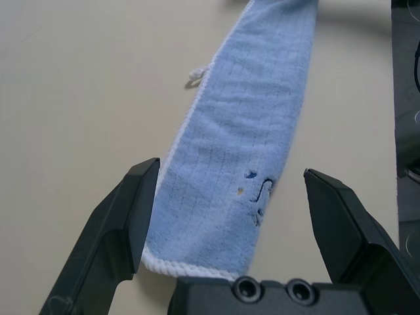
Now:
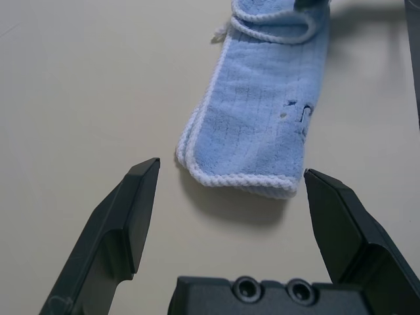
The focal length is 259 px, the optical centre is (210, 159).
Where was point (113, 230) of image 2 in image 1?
on the gripper
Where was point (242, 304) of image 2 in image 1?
on the gripper
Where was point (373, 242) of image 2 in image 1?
on the gripper
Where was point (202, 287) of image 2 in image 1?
on the gripper
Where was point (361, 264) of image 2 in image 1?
on the gripper
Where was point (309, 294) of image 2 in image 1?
on the gripper
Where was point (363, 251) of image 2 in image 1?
on the gripper
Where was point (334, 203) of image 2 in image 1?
on the gripper
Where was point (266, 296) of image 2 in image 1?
on the gripper
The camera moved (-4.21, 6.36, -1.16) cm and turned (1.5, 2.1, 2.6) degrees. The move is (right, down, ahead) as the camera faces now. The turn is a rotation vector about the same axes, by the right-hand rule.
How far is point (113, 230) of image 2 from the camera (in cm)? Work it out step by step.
In image 1: it moves with the camera, so can't triangulate
Depth ≈ 7.7 cm
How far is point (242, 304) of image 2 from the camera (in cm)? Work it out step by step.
In image 1: it moves with the camera, so can't triangulate
Depth ≈ 5.5 cm
